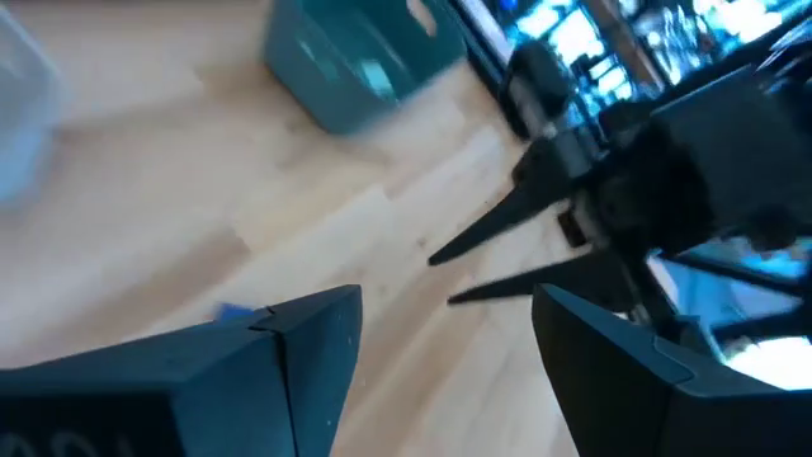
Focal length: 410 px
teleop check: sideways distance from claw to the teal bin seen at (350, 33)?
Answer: Should be 7.9 cm to the left.
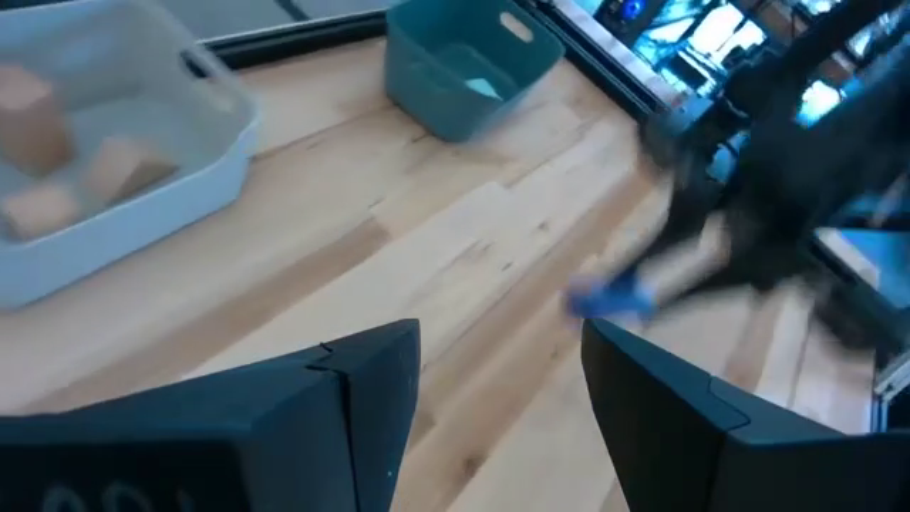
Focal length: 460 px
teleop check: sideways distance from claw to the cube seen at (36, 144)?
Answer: Should be 28.2 cm to the left.
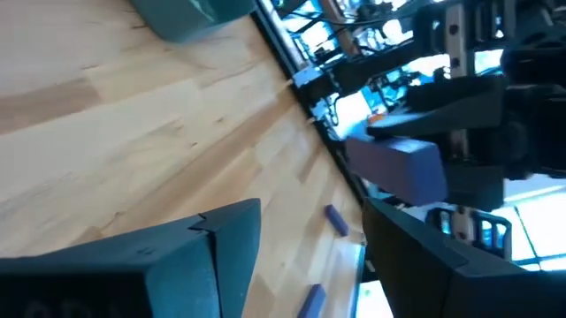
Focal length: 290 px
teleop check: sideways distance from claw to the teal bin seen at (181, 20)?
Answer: Should be 14.3 cm to the left.
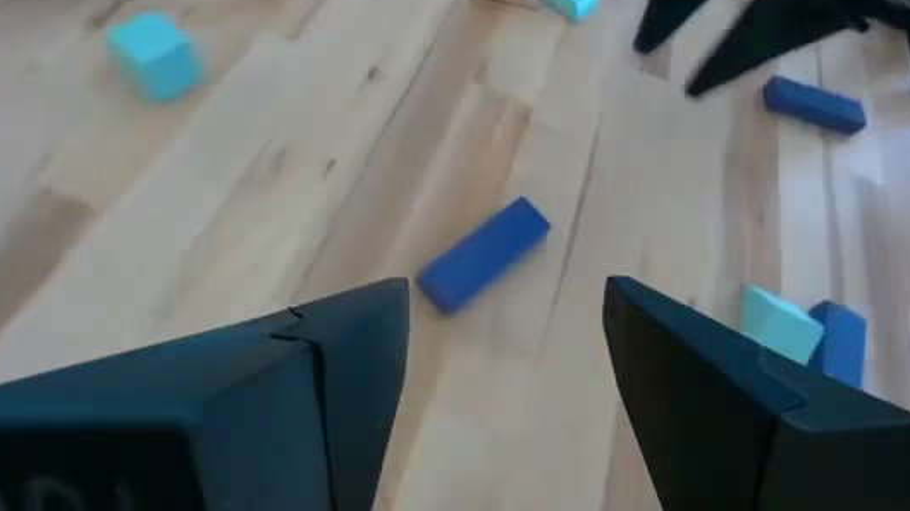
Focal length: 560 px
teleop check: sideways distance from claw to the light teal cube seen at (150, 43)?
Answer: Should be 16.9 cm to the left.
